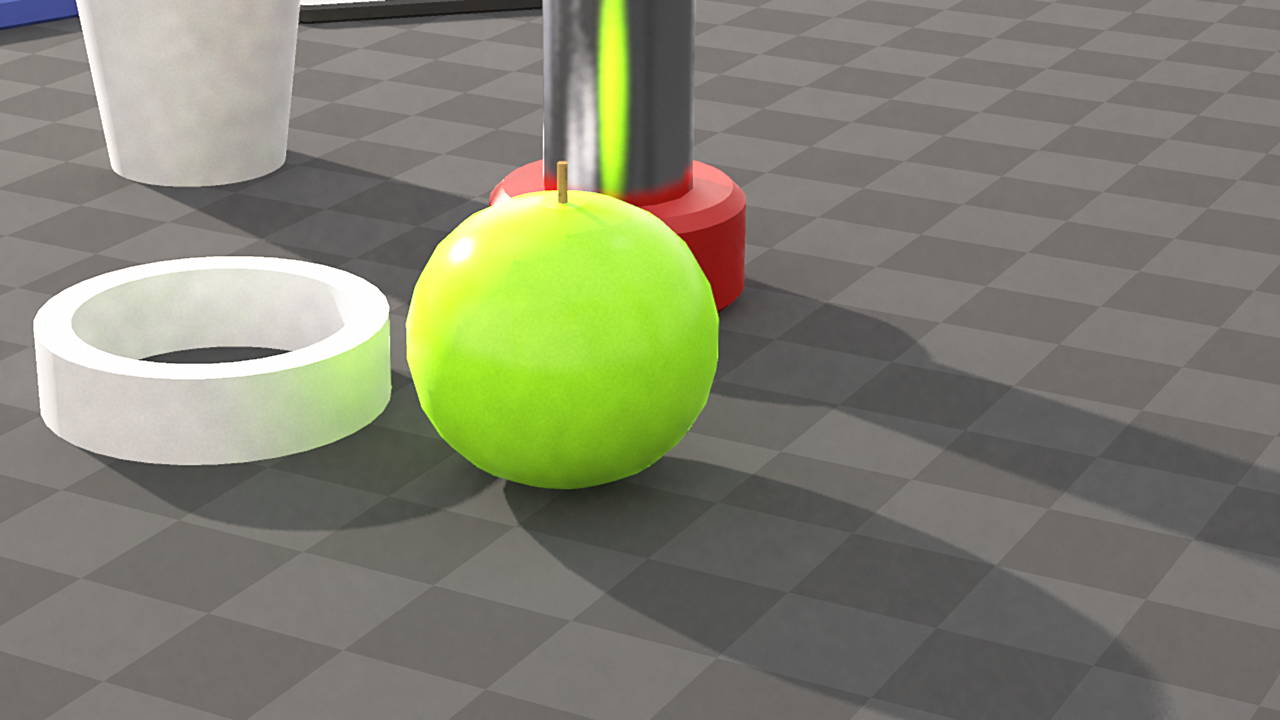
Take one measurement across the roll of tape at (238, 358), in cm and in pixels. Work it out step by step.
Physical span ~ 9.2 cm
Edge pixels: (38, 371), (389, 349)
Span in pixels = sqrt((389 - 38)**2 + (371 - 349)**2) = 352 px
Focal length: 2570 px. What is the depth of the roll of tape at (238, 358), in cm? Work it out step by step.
Depth = focal length * physical span / span in pixels = 2570 * 9.2 / 352 = 67.2 cm
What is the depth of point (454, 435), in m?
0.631
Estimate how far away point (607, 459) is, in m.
0.625
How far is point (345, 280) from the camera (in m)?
0.724
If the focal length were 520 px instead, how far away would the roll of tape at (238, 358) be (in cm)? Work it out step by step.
Depth = focal length * physical span / span in pixels = 520 * 9.2 / 352 = 13.6 cm
